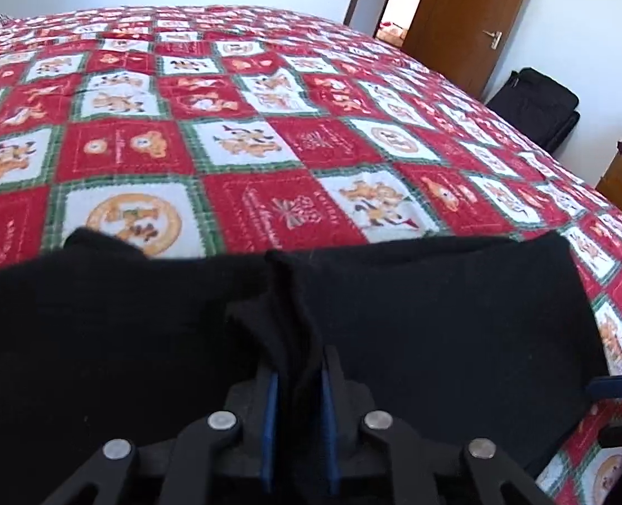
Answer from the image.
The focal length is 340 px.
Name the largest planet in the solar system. Jupiter
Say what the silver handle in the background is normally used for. Opening and closing the door.
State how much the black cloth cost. I can't tell the price of the black cloth from the photo.
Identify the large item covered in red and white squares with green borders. It is a bed with a patchwork-patterned cover featuring teddy bears.
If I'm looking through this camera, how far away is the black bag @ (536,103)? 1784 millimetres.
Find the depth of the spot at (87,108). 240 millimetres.
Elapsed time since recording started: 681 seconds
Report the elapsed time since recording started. 681 seconds
